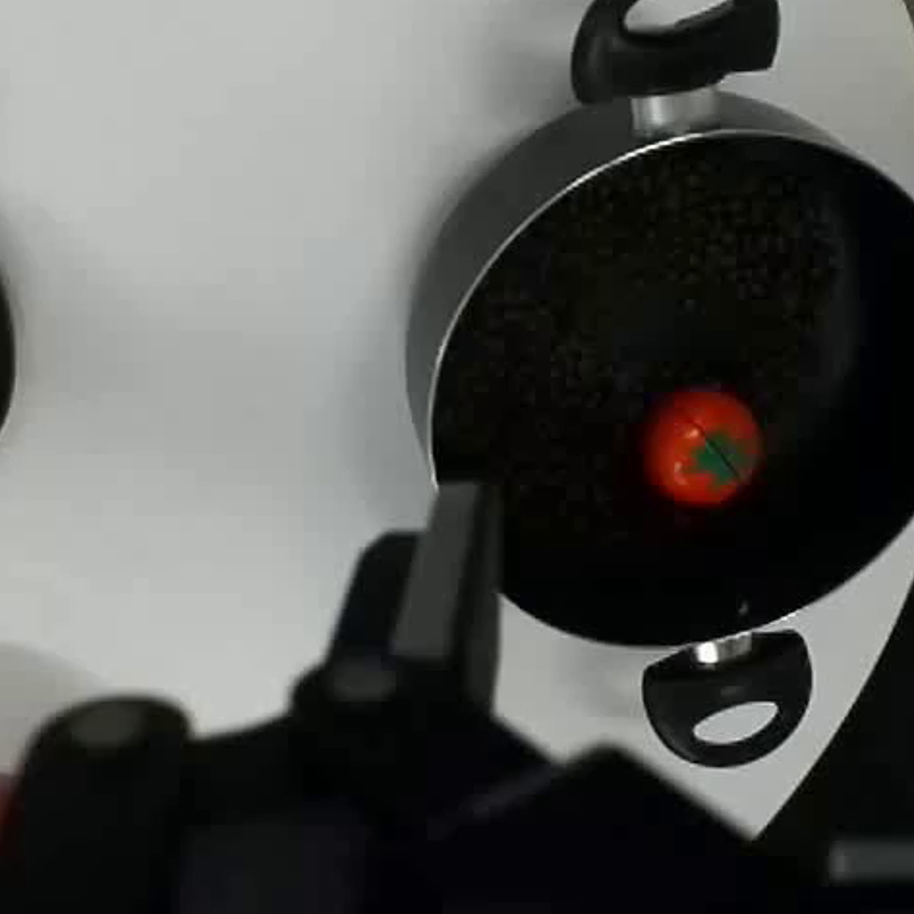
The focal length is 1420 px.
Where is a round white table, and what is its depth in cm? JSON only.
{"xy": [227, 49], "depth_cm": 59.1}
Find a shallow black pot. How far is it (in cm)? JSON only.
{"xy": [901, 310], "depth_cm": 70.1}
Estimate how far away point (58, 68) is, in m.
0.578
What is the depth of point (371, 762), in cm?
10.6
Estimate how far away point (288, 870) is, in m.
0.112
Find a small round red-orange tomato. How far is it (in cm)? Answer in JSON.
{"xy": [702, 447], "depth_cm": 68.8}
